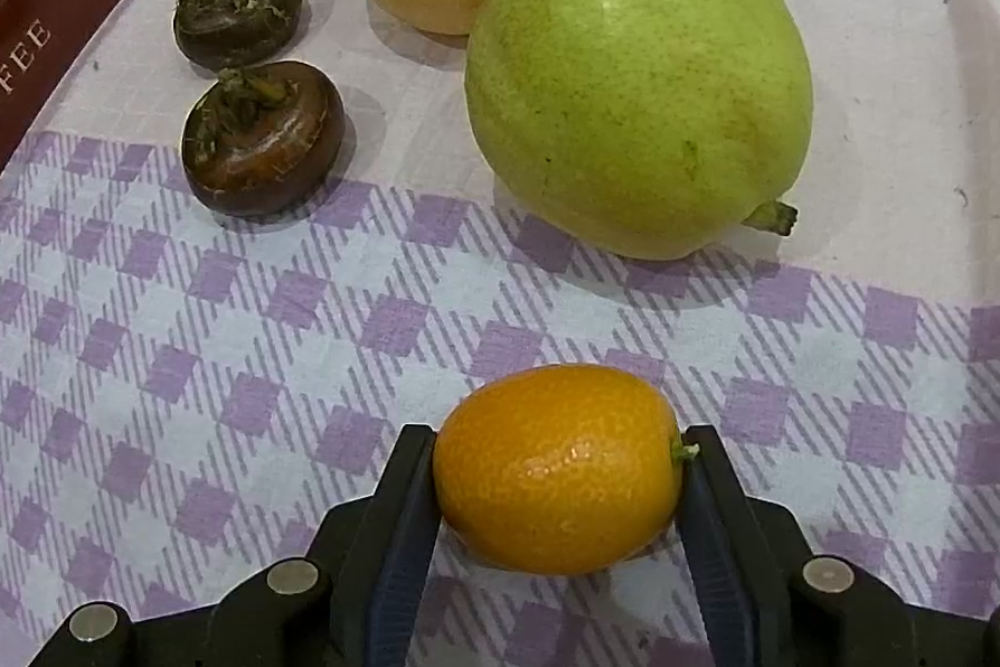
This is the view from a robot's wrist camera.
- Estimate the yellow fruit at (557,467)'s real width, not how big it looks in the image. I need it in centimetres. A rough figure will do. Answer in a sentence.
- Measured across, the yellow fruit at (557,467) comes to 4 centimetres.
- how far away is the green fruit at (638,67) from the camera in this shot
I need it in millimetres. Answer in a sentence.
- The green fruit at (638,67) sits 98 millimetres from the camera.
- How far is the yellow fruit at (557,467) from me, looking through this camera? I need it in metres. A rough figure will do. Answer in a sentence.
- The yellow fruit at (557,467) appears at a camera distance of 0.10 metres.
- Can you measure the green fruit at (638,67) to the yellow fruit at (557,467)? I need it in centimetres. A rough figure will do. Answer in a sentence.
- The Euclidean distance from the green fruit at (638,67) to the yellow fruit at (557,467) measures 6 centimetres.
